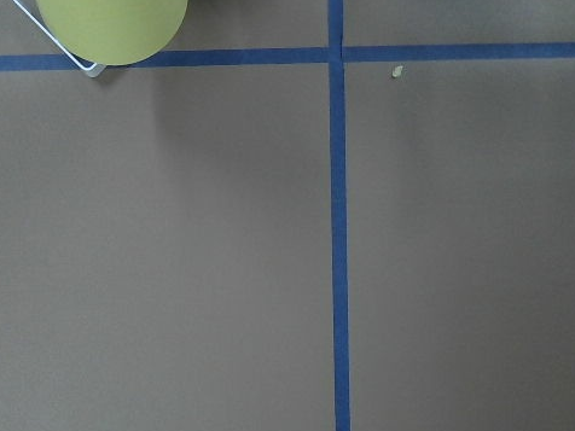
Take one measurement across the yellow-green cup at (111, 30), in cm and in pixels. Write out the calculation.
Actual span ~ 6.2 cm
Edge pixels: (50, 30), (176, 30)
Span in pixels = 176 - 50 = 126 px
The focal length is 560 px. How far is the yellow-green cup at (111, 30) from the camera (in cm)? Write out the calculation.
Depth = focal length * actual span / span in pixels = 560 * 6.2 / 126 = 27.6 cm
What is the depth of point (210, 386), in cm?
37.5
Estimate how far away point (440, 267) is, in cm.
37.2
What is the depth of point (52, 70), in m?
0.361
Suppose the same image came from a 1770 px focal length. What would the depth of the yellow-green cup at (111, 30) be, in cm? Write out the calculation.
Depth = focal length * actual span / span in pixels = 1770 * 6.2 / 126 = 87.1 cm
